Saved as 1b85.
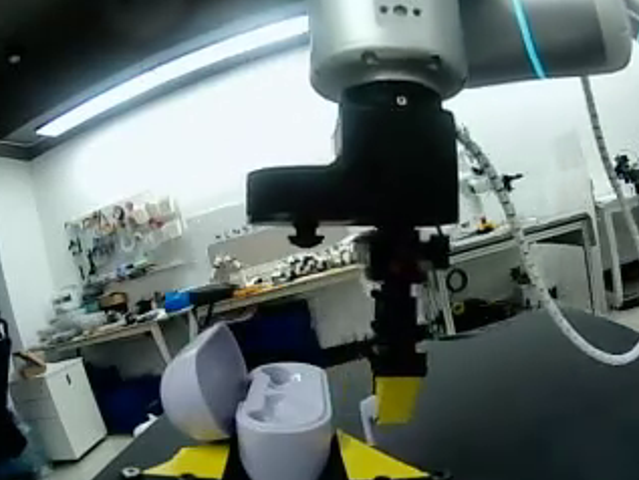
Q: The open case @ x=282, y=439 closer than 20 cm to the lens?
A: yep
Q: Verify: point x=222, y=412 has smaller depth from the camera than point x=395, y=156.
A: yep
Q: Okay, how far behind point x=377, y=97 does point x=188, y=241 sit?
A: 298.8 cm
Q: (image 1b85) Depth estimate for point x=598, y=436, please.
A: 26.3 cm
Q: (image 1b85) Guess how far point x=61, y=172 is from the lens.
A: 338.0 cm
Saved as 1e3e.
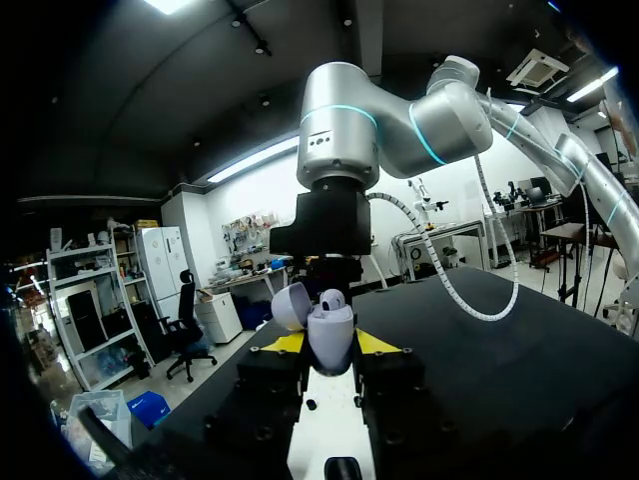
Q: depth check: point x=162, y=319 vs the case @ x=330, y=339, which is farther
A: point x=162, y=319
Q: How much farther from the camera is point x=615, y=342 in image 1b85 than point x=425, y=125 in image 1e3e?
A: 21.4 cm
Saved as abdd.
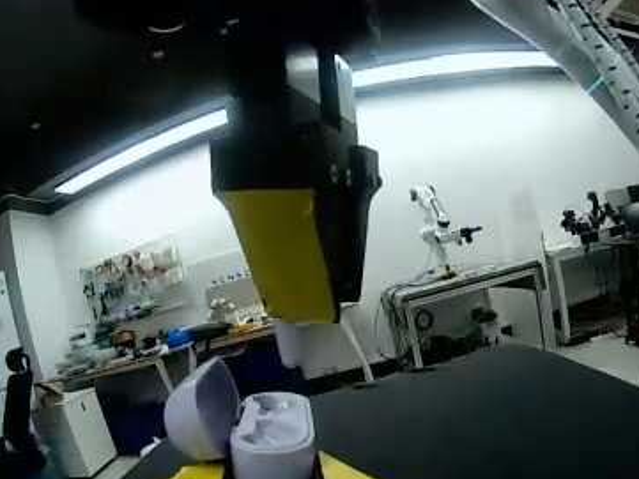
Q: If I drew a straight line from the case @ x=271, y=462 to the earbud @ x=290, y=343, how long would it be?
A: 4.0 cm
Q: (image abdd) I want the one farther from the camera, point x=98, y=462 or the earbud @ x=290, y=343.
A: point x=98, y=462
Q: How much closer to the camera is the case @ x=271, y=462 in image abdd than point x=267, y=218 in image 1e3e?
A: 317.2 cm
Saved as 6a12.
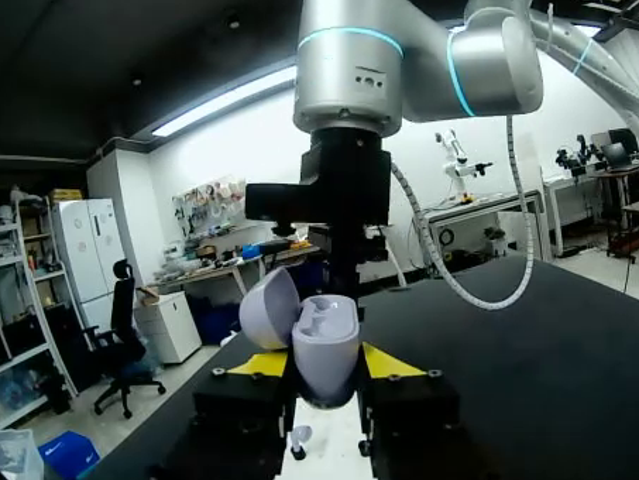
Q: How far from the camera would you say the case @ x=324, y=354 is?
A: 9.8 cm
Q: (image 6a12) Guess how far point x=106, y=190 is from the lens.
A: 307.0 cm
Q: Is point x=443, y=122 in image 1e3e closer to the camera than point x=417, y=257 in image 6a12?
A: yep
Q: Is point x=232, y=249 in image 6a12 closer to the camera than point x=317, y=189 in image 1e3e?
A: nope
